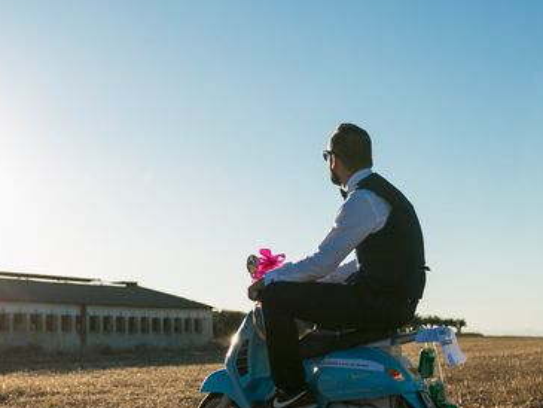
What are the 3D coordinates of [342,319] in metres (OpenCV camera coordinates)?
(0.47, 0.76, 7.16)

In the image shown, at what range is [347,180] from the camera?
745 cm

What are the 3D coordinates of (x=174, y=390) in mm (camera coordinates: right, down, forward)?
(-1706, 3291, 19044)

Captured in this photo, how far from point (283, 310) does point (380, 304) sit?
2.12ft

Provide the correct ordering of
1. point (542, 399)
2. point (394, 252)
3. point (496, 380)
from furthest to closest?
point (496, 380) > point (542, 399) > point (394, 252)

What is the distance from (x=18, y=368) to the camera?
3831 centimetres

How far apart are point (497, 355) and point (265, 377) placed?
30.2 metres

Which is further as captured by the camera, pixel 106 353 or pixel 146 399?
pixel 106 353

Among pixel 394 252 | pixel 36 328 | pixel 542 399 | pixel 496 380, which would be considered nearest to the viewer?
pixel 394 252

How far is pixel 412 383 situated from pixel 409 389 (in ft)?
0.14

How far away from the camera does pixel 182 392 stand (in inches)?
728

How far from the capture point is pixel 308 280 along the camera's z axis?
7.26 metres

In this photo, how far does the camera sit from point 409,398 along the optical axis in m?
7.08

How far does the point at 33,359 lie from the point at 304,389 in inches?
1813

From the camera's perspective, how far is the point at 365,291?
23.2ft

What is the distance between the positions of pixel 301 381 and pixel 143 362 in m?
39.7

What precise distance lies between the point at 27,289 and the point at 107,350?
21.2ft

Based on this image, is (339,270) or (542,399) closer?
(339,270)

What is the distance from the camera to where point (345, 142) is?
24.4 feet

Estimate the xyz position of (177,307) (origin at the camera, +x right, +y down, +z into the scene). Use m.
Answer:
(-6.89, 7.60, 79.23)

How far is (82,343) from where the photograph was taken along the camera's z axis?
219 ft

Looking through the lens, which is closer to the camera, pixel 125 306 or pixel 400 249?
pixel 400 249

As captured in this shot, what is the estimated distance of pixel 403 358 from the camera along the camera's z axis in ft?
24.0
